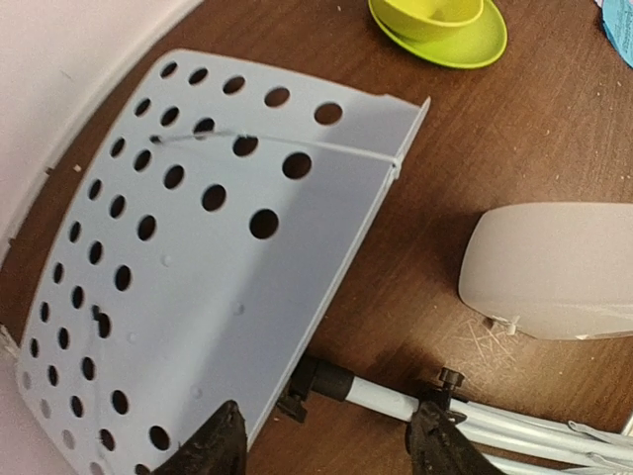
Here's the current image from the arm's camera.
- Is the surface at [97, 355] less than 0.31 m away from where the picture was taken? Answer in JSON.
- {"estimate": true}
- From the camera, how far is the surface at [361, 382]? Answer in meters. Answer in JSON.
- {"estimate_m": 0.222}
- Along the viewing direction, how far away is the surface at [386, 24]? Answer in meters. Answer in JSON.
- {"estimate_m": 0.258}
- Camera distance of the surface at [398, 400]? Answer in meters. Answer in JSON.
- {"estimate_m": 0.216}
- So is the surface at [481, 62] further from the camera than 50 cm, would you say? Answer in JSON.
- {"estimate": false}
